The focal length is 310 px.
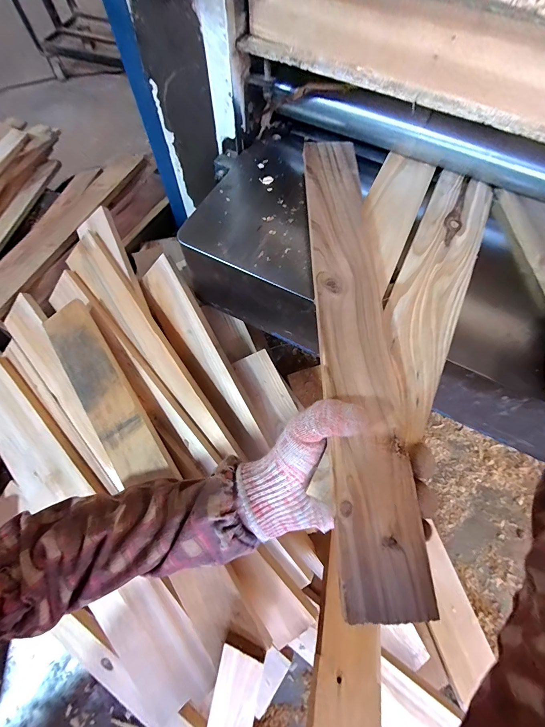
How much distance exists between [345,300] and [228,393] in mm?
202

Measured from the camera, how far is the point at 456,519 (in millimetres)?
484

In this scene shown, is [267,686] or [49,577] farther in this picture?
[267,686]

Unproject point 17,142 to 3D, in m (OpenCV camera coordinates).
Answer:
(-0.563, -0.489, 0.679)

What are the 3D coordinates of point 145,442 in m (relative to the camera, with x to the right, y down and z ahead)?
(-0.153, 0.095, 0.369)

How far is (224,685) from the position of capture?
29.1 centimetres

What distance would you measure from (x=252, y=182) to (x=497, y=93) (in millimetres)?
261

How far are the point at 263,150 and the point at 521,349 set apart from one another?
0.398m

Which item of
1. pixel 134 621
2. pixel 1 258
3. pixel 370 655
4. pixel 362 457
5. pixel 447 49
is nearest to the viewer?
pixel 362 457

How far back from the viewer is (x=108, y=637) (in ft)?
1.261

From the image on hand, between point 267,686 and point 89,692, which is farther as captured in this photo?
point 89,692

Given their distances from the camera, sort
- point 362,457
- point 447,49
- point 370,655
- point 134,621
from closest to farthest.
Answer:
1. point 362,457
2. point 447,49
3. point 370,655
4. point 134,621

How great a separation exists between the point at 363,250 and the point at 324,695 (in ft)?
1.435

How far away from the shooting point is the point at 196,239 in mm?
355

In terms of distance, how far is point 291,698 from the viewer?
0.399m

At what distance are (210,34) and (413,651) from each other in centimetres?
75.5

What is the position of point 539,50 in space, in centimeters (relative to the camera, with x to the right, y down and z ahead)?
(21.2, -24.8, 24.3)

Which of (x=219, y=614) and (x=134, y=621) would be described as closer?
(x=219, y=614)

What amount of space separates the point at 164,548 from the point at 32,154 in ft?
3.018

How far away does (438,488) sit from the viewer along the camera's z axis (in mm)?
501

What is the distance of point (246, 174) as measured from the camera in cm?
40.6

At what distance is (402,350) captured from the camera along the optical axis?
294 mm

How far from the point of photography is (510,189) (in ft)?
1.253
